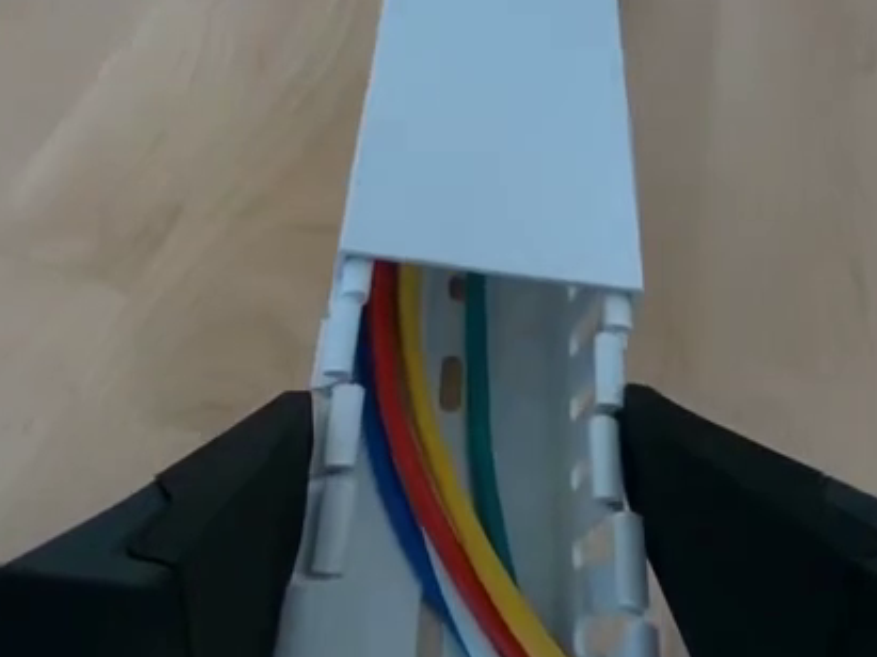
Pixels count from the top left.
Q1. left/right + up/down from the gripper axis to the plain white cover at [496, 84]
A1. right by 0.5 centimeters / up by 5.0 centimeters

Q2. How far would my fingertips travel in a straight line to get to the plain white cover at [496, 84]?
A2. around 5.9 centimeters

